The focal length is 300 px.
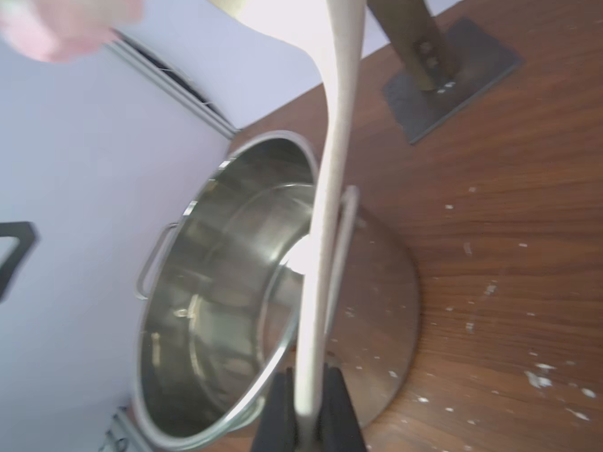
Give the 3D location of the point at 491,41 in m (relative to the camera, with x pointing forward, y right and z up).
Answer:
(0.362, 0.226, 0.206)

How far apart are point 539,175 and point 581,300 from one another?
4.15 inches

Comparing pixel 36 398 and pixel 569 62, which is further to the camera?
pixel 36 398

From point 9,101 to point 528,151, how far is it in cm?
90.8

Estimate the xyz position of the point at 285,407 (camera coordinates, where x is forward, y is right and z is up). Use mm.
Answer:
(75, -4, -42)

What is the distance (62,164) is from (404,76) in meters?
0.739

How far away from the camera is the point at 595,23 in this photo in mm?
294

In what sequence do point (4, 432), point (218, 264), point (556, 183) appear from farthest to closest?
point (4, 432) > point (218, 264) > point (556, 183)

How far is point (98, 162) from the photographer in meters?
0.720

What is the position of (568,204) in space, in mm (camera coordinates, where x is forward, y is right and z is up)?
(254, 218, 17)

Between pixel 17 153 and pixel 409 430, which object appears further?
pixel 17 153

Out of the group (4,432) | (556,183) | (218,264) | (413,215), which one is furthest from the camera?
(4,432)

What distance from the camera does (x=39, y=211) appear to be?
2.066ft

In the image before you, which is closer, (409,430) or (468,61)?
(409,430)

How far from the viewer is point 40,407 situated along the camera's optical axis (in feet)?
1.971

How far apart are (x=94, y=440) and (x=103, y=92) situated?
766 mm

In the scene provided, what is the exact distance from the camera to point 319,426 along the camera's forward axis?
2.95 inches

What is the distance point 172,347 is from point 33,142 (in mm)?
596

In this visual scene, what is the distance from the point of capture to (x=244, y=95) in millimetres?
807

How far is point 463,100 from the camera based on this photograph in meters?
0.360

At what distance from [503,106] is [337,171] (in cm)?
33.6

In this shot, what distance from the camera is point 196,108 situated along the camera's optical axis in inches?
36.15

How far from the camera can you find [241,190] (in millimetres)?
381
